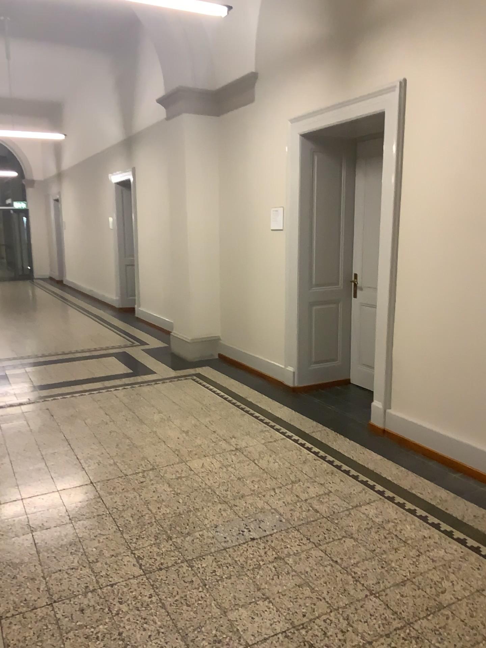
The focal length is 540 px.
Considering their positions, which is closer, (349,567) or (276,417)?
(349,567)

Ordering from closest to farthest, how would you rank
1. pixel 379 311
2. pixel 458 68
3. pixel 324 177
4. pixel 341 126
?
pixel 458 68, pixel 379 311, pixel 341 126, pixel 324 177

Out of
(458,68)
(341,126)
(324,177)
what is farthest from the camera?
(324,177)

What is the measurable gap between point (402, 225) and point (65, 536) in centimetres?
287

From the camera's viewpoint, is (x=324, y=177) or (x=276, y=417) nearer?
(x=276, y=417)

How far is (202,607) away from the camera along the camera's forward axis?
2213mm

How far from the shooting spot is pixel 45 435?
402cm

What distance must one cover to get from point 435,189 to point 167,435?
2.55 m

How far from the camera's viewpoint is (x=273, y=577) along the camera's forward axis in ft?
7.84

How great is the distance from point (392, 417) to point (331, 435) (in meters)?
0.47

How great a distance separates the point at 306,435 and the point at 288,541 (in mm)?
1413

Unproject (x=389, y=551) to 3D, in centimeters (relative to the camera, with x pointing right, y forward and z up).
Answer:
(71, 257, -112)

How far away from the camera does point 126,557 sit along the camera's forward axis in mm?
2535

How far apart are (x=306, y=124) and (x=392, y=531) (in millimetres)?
3239

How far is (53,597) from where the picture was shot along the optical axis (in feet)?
7.48

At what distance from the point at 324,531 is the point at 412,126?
8.60 feet

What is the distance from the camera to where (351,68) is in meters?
4.09

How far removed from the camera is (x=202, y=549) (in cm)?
259

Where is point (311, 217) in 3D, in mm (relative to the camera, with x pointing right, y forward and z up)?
(614, 4766, 877)

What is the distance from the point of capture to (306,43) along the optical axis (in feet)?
14.8

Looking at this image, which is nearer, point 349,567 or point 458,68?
point 349,567

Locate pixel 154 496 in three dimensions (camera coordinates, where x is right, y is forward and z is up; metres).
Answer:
(-0.50, 3.11, -1.03)

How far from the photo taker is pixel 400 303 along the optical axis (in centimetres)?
388
